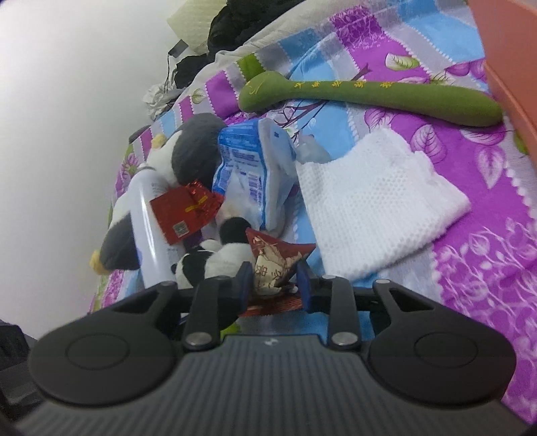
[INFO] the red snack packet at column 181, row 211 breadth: 5.8 cm
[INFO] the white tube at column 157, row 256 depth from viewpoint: 25.2 cm
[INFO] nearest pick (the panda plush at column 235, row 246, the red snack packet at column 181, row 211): The panda plush
